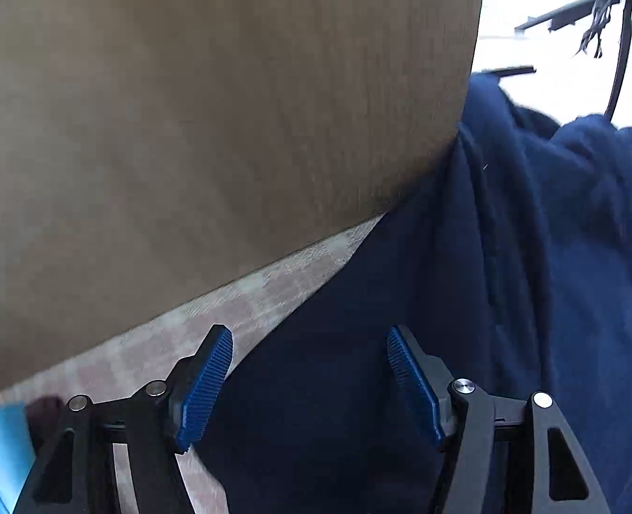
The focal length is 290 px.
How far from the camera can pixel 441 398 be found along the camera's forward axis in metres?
0.072

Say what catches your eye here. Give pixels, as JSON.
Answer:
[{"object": "wooden board", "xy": [196, 97]}, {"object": "navy garment", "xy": [526, 290]}]

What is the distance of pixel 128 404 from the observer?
0.210 feet

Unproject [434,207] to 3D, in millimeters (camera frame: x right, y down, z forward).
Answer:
(66, -27, 150)

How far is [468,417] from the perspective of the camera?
6.2cm

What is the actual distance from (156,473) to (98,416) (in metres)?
0.035

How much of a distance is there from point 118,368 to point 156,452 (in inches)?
5.02

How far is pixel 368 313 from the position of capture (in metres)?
0.143

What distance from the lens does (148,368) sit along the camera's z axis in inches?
5.61

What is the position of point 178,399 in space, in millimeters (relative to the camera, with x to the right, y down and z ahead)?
(-40, 42, 71)

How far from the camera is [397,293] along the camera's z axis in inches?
5.67

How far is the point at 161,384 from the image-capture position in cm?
7.5

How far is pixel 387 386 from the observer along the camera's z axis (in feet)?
0.421

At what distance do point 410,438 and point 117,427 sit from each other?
12.5 cm
